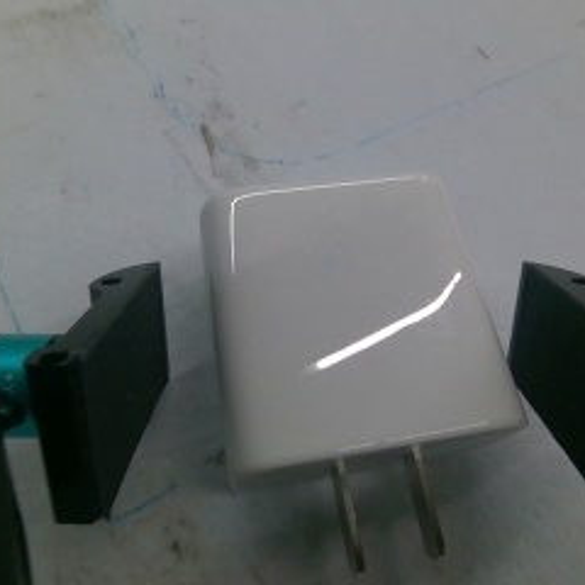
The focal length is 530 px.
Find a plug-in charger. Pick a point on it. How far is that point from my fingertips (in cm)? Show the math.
Where the fingertips would meet: pixel (337, 327), depth ≈ 11.4 cm
Plug-in charger: pixel (366, 374), depth ≈ 8.1 cm
Ahead = object depth − fingertip depth = 8.1 − 11.4 = -3.3 cm
Right of the fingertips ≈ 0.2 cm
Down from the fingertips ≈ 0.5 cm
Total distance = √(ahead² + right² + down²) = √((-3.3)² + 0.2² + 0.5²) = 3.3 cm
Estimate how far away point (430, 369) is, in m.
0.08
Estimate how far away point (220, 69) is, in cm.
14.5
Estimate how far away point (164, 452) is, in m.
0.10
